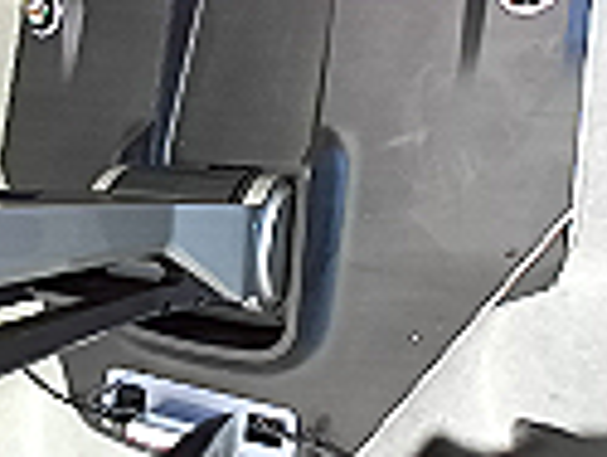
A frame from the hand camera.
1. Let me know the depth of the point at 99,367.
49.4 centimetres
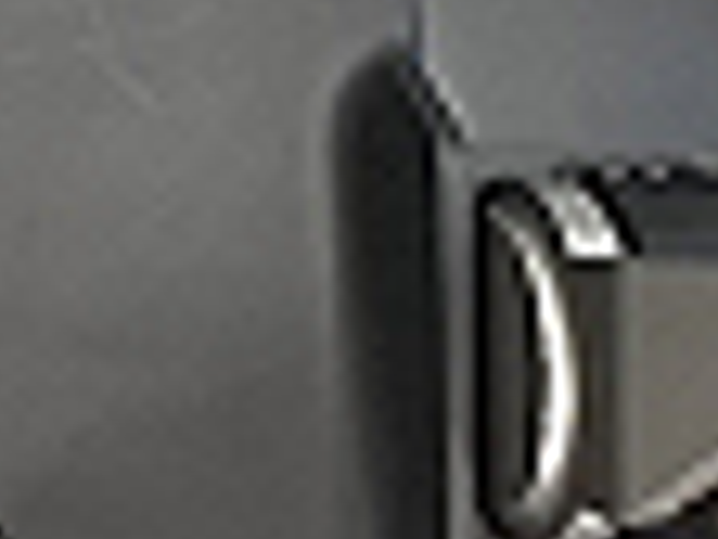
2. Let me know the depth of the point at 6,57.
39.6 centimetres
